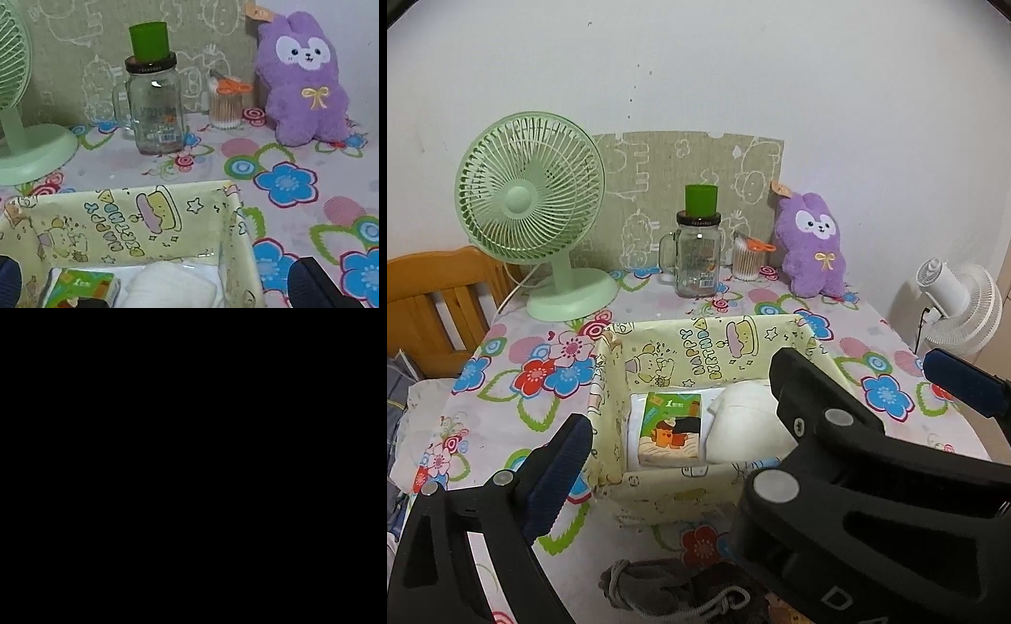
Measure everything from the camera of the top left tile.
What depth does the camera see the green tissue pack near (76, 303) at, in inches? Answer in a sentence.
The green tissue pack near (76, 303) appears at a camera distance of 9.7in.
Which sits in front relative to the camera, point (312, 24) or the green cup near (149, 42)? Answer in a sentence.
Of point (312, 24) and the green cup near (149, 42), the shallower in depth is the green cup near (149, 42).
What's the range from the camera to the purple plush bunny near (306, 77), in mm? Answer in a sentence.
Measured from the camera, the purple plush bunny near (306, 77) is 473mm away.
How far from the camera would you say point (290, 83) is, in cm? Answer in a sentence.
The estimated depth of point (290, 83) from the camera is 47.9cm.
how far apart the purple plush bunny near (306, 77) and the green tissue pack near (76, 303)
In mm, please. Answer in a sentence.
Taking depth into account, the purple plush bunny near (306, 77) and the green tissue pack near (76, 303) are 417mm apart.
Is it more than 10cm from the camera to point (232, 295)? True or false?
true
